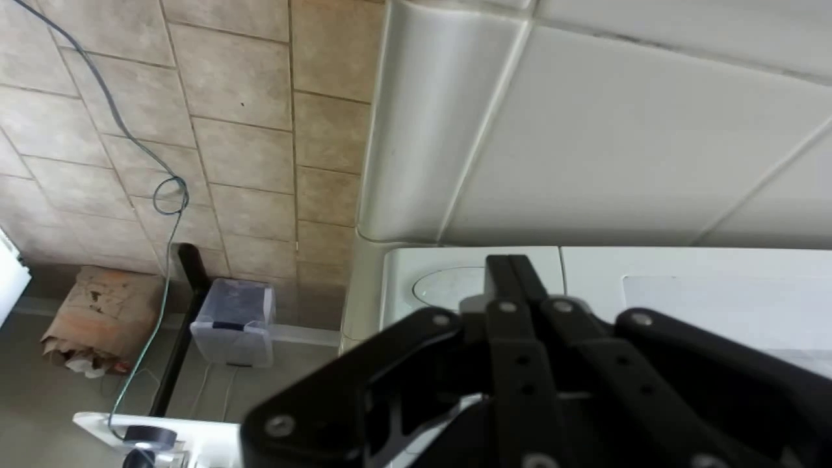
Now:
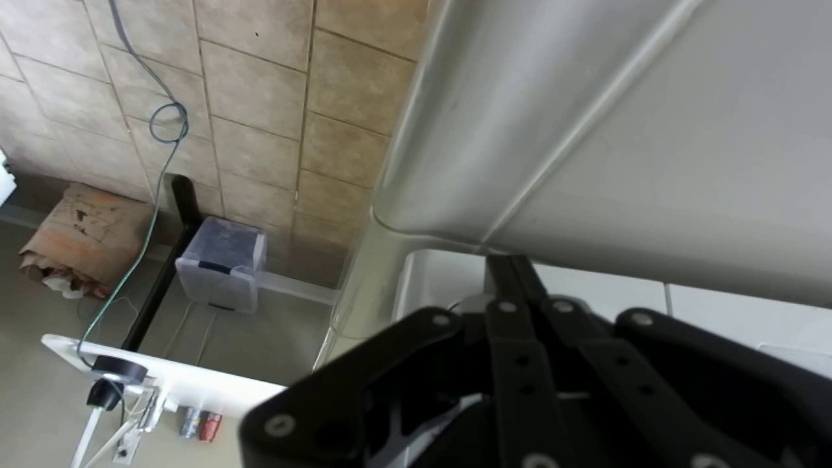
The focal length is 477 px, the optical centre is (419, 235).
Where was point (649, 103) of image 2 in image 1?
[507, 134]
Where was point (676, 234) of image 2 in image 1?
[563, 213]
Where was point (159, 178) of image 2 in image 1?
[166, 249]
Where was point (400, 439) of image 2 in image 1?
on the gripper
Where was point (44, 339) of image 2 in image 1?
[76, 418]
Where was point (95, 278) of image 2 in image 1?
[115, 354]
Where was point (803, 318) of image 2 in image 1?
[658, 256]
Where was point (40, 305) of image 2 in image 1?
[64, 389]
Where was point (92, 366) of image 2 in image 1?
[123, 439]
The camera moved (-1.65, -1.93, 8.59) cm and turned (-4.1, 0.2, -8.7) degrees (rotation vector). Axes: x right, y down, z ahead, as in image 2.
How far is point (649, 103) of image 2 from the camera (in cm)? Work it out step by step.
Same point in image 1: (507, 134)
Lens distortion: small
With the camera's turn undone = (507, 134) rotated by (4.1, -0.2, 8.7) degrees = (524, 113)
Shift in x = 524 - 649 = -125 px
Pixels from centre = 524 - 419 = 105 px
Depth = (focal length · move right - pixels from centre · move ahead) / shift = (477 · (-1.65) - 105 · 8.59) / (-125) = (-787.05 - 901.95) / (-125) = -1689 / (-125) = 13.5 cm
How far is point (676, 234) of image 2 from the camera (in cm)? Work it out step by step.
Same point in image 1: (563, 213)
Lens distortion: small
With the camera's turn undone = (563, 213) rotated by (4.1, -0.2, 8.7) degrees = (566, 201)
Shift in x = 566 - 676 = -110 px
Pixels from centre = 566 - 419 = 147 px
Depth = (focal length · move right - pixels from centre · move ahead) / shift = (477 · (-1.65) - 147 · 8.59) / (-110) = (-787.05 - 1262.73) / (-110) = -2049.78 / (-110) = 18.6 cm
